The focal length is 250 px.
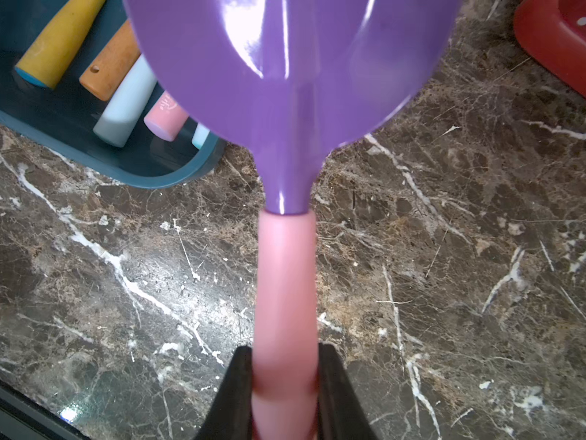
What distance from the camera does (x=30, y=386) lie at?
0.247 metres

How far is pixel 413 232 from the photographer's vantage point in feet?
0.811

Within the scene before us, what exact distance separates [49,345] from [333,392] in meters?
0.326

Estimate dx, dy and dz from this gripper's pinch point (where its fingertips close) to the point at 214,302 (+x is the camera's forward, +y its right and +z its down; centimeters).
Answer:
(15.1, -7.7, 2.7)

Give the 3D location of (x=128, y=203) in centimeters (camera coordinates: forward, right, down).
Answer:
(24.3, -16.7, -1.5)

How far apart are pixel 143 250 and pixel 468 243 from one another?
325mm

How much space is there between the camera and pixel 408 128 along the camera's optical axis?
24.5 cm

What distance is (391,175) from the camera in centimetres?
24.6

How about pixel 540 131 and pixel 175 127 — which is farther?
pixel 540 131

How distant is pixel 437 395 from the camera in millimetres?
251

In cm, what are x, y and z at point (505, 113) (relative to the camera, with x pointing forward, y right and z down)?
(24.6, 20.7, -9.7)

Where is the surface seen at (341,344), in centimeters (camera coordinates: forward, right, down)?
(24.9, 4.8, 11.6)

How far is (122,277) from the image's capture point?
0.245 metres

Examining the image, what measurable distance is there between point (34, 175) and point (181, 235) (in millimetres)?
161

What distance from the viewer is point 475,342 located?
0.821 ft

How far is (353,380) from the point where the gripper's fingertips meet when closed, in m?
0.194

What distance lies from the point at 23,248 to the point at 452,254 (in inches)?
17.08

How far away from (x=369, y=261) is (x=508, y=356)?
163 mm

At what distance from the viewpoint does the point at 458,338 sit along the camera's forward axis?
0.820 feet

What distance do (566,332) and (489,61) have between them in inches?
10.22

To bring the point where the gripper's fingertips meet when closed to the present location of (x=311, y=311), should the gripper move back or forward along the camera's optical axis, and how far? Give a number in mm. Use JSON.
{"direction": "back", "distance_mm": 22}

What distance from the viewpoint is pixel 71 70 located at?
0.236 meters

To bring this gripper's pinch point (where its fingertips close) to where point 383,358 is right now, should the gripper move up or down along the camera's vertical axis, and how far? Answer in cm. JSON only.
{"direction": "down", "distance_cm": 7.8}
